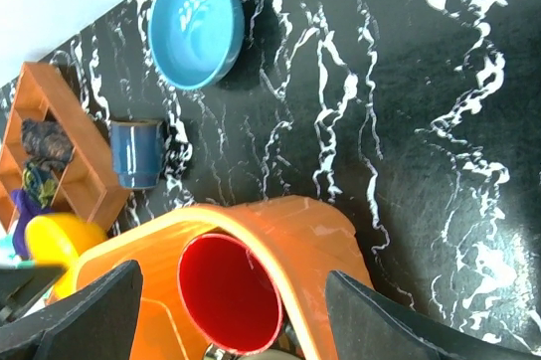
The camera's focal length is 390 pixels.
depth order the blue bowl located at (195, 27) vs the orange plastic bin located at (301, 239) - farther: blue bowl
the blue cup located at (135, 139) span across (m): 0.060
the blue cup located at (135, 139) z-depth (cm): 46.0
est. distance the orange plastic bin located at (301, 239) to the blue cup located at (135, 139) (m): 0.266
